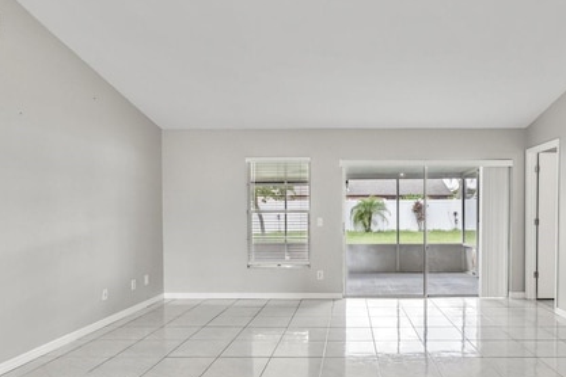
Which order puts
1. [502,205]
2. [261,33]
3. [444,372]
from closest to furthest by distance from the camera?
[444,372] → [261,33] → [502,205]

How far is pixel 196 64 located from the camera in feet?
16.0

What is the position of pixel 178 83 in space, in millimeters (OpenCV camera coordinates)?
(-1185, -1217, 5350)

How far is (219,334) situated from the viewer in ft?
15.1

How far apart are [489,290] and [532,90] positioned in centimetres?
293

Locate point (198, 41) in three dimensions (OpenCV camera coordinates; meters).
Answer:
(-0.78, -1.42, 4.43)

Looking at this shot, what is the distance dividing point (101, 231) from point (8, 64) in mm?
1952

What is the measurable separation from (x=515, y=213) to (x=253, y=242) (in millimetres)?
3921

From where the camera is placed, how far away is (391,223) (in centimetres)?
910

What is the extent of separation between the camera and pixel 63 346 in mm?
4396

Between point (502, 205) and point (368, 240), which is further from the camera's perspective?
point (368, 240)

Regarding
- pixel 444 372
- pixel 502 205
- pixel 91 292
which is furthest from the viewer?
pixel 502 205

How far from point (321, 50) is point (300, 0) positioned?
0.76m

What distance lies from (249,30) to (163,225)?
3.53m

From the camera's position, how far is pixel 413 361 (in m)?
3.47

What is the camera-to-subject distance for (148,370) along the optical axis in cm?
359

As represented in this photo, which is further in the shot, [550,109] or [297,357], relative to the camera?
[550,109]

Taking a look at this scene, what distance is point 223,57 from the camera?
4705 mm

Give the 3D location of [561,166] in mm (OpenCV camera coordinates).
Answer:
(3430, -284, 4888)

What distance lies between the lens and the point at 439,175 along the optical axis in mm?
8597

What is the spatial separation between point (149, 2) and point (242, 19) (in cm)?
76

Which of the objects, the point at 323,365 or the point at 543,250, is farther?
the point at 543,250

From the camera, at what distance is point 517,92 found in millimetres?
4958
